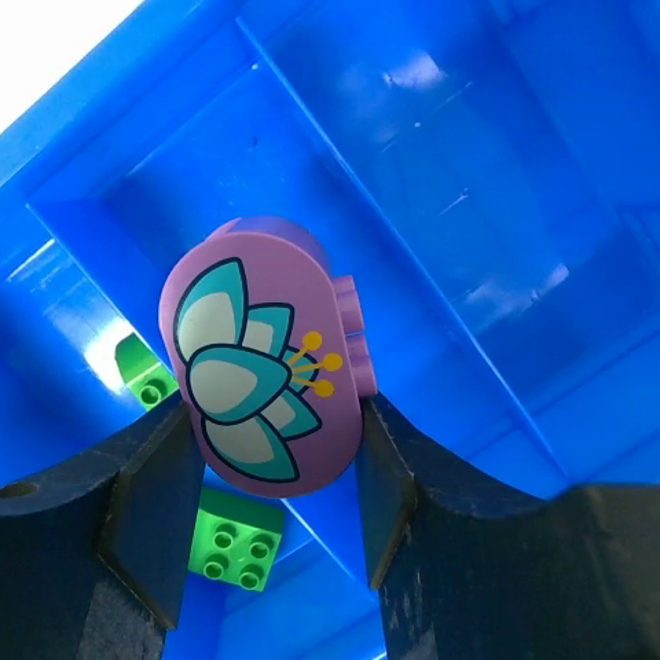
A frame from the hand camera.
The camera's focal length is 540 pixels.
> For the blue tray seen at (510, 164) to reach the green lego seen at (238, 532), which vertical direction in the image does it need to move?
down
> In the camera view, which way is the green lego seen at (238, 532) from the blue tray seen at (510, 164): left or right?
left
